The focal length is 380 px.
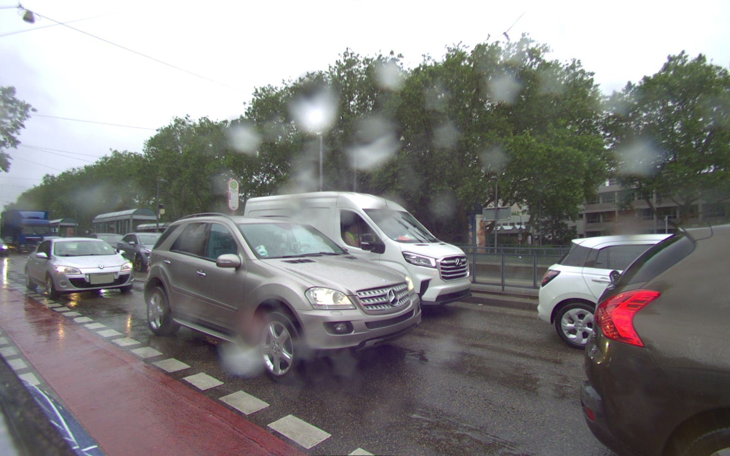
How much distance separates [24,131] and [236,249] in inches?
1631

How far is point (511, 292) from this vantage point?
8.53m

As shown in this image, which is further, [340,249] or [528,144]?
[528,144]

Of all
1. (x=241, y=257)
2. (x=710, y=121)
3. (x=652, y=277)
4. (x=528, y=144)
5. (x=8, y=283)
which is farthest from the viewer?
(x=710, y=121)

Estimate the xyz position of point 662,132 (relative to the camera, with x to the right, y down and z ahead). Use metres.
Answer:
(32.75, -9.88, 40.99)

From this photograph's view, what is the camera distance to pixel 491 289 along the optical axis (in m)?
8.88

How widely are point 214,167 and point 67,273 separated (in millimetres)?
44065

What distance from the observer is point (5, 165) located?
36.8 meters

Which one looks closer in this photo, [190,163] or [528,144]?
[528,144]

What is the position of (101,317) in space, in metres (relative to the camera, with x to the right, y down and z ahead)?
(-6.23, 2.13, 9.17)

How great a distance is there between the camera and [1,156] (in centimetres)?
3713

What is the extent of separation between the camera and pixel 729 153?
3695 cm

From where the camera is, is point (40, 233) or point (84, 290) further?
point (40, 233)

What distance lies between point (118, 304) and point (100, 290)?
42.5 inches

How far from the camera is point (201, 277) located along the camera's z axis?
15.6 feet

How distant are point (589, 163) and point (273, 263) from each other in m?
36.1

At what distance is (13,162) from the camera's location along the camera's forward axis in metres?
38.3

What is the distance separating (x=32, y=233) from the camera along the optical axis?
34910 millimetres

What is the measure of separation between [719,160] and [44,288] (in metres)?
52.3

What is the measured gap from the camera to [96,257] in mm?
9473

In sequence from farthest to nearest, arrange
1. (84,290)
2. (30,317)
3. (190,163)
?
(190,163), (84,290), (30,317)

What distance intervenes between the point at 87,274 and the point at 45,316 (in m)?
2.11

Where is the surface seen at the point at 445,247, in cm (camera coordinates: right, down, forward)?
(160, 38, 704)
